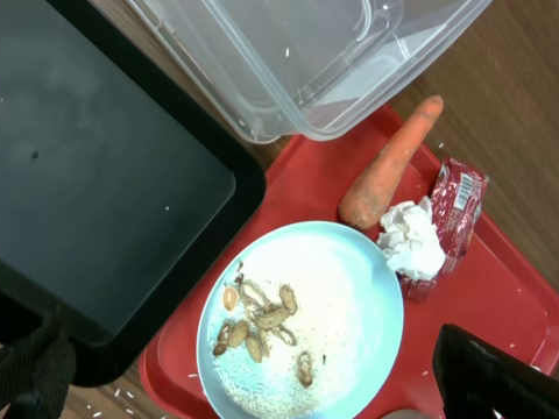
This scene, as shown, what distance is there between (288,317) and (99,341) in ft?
0.469

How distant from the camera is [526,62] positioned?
16.10 inches

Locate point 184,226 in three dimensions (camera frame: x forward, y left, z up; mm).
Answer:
(279, 71, -13)

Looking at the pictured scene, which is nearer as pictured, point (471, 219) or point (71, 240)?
point (71, 240)

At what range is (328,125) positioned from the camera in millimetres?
209

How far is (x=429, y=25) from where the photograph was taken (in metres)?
0.257

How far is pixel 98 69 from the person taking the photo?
0.813 ft

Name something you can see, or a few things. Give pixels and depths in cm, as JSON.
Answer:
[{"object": "plate", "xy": [347, 290], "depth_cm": 33.2}]

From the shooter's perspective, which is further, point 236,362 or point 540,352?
point 540,352

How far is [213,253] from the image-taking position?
26.6cm

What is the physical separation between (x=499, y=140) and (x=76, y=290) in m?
0.416

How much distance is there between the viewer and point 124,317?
0.266m

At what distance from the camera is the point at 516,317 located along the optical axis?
1.409ft

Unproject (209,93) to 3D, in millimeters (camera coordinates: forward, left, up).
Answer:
(277, 53, 86)

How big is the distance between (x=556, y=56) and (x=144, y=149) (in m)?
0.442

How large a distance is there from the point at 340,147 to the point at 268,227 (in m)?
0.093

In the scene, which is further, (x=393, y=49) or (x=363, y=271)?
(x=363, y=271)

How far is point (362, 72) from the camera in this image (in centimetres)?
27.6
